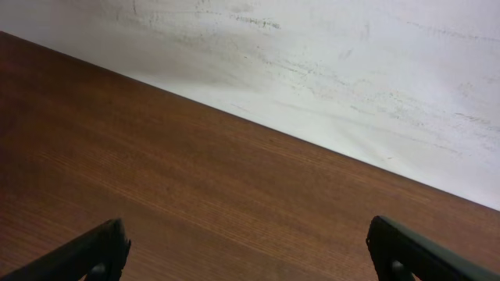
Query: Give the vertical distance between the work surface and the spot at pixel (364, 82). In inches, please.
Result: roughly 4.9 inches
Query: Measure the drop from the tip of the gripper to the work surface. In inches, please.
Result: roughly 8.5 inches
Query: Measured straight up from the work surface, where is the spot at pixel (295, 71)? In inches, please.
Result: roughly 4.4 inches
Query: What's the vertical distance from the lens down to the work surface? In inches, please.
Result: roughly 12.5 inches
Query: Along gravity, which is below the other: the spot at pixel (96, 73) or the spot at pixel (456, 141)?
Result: the spot at pixel (96, 73)
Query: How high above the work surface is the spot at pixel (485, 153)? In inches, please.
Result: roughly 3.7 inches
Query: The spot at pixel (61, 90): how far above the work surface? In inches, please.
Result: roughly 0.0 inches
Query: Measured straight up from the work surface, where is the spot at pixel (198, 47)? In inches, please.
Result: roughly 3.9 inches
